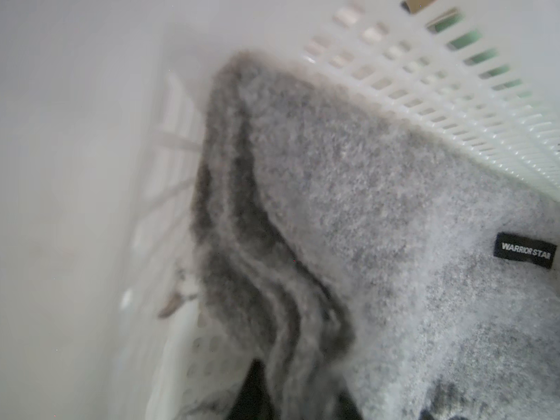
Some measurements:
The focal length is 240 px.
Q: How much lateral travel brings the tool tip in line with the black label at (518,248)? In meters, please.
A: Right by 0.158 m.
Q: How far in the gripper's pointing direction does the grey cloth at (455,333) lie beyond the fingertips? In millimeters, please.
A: 41 mm.
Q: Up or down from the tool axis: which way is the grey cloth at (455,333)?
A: Down.
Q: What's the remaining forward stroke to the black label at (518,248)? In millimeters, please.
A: 73 mm.
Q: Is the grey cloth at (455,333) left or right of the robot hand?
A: Right.
